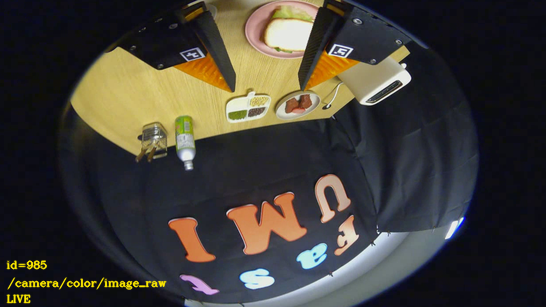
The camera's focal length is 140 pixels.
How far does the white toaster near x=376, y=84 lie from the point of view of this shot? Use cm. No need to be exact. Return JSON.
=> {"answer_cm": 26}
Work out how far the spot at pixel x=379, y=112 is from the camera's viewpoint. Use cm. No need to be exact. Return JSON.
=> {"answer_cm": 83}
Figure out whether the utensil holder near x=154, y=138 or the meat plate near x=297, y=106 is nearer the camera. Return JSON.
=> {"answer": "utensil holder"}
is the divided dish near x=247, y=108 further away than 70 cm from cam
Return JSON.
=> {"answer": false}
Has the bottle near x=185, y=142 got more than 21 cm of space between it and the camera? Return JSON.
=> {"answer": true}
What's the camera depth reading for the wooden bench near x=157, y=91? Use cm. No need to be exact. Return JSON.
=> {"answer_cm": 25}
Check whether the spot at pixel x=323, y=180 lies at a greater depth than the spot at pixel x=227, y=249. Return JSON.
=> {"answer": true}
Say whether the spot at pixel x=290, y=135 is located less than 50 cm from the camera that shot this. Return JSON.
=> {"answer": false}
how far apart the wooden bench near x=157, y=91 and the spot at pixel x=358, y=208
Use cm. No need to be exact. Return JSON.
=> {"answer_cm": 138}
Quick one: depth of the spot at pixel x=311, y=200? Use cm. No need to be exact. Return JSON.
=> {"answer_cm": 81}
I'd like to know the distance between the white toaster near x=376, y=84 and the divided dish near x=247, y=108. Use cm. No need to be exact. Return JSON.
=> {"answer_cm": 42}
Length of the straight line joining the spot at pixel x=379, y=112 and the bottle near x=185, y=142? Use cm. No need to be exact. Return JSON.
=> {"answer_cm": 119}
